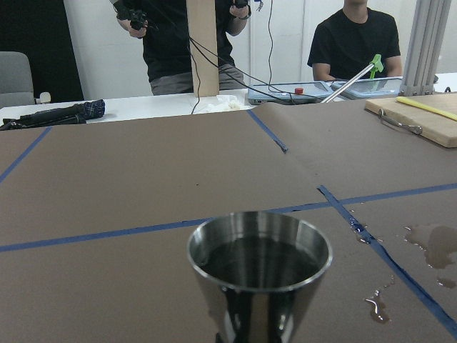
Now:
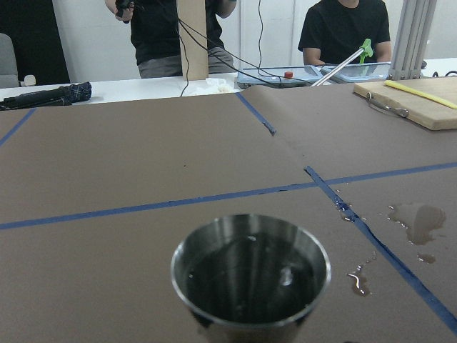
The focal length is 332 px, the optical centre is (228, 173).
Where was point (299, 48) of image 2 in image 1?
[309, 64]
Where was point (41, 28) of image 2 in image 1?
[57, 47]
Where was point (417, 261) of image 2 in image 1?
[437, 285]
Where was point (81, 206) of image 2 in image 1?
[95, 226]
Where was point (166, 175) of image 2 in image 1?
[178, 194]
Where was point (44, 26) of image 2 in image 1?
[60, 45]
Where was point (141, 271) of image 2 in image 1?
[154, 294]
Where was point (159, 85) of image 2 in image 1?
[171, 102]
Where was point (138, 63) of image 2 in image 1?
[150, 80]
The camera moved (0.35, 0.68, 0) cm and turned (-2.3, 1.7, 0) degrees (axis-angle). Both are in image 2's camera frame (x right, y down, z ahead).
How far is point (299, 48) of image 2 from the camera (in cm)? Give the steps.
In image 1: (309, 64)
Lens distortion: small
Corrected for the turn = (309, 64) rotated by (2.3, -1.7, 0) degrees = (300, 50)
Disparity in y = 50 - 48 = 2 px, too small to triangulate
Estimated depth: about 186.9 cm
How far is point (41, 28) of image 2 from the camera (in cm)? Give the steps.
In image 1: (57, 47)
Lens distortion: small
Corrected for the turn = (57, 47) rotated by (2.3, -1.7, 0) degrees = (41, 29)
Disparity in y = 29 - 28 = 1 px, too small to triangulate
Estimated depth: about 204.3 cm
